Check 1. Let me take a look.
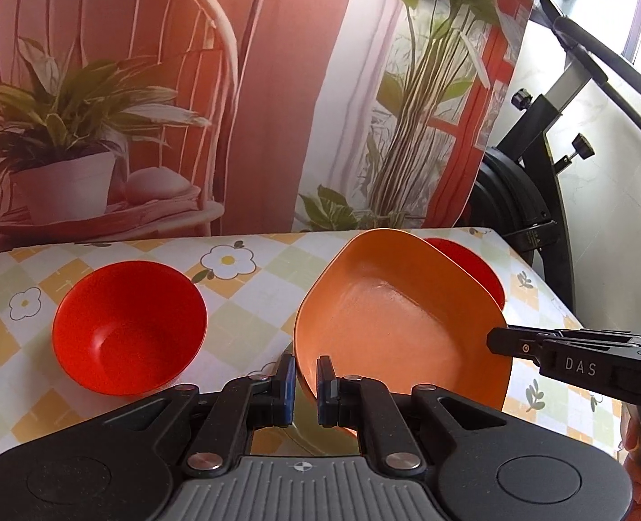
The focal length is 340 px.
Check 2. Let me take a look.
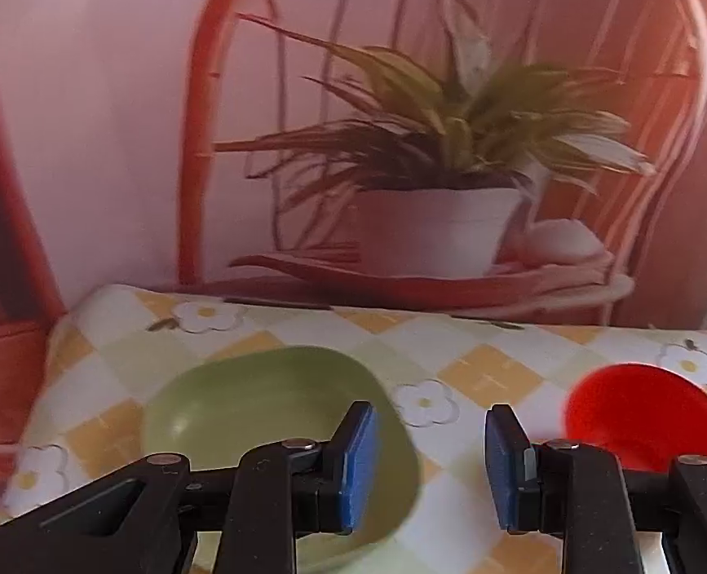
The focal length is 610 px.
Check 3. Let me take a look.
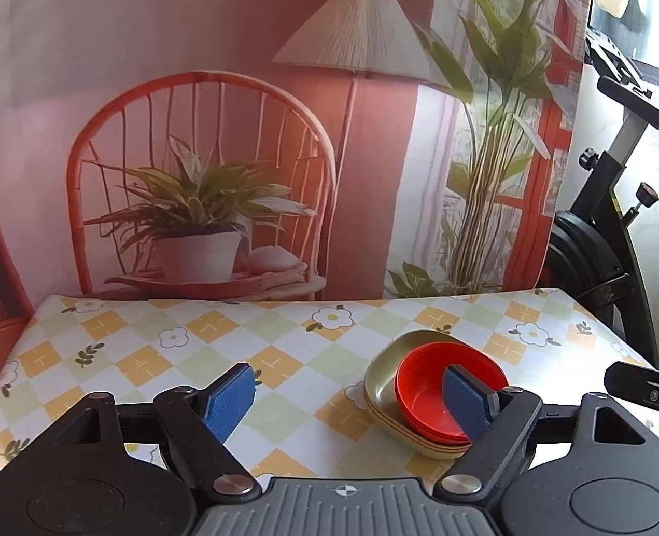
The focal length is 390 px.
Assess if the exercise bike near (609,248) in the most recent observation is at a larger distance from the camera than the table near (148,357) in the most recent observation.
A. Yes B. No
A.
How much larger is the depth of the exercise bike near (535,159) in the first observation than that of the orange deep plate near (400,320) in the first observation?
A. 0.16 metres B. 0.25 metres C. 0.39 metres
C.
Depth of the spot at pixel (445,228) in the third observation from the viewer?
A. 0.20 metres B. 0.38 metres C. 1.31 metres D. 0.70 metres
D.
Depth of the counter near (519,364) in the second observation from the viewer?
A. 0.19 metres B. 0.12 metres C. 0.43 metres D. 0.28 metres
C.
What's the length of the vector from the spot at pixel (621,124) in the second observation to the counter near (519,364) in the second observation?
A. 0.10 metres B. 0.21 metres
B.
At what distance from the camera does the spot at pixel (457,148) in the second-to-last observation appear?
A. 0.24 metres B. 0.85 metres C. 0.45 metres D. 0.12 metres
C.
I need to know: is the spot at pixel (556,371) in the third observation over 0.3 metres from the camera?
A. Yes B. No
A.
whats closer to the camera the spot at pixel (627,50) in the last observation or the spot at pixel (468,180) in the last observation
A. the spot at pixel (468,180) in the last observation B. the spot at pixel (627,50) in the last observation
A.
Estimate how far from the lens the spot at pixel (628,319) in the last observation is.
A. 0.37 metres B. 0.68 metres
B.
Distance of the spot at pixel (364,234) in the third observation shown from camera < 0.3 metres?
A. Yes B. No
B.
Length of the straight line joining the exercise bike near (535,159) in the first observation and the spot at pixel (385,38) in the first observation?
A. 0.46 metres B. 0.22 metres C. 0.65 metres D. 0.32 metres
A.
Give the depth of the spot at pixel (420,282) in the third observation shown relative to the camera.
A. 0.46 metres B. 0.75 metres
B.
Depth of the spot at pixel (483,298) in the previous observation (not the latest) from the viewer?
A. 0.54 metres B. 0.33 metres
A.
